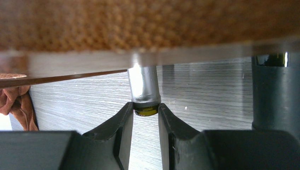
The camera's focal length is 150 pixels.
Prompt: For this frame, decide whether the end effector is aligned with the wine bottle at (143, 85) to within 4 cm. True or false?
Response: true

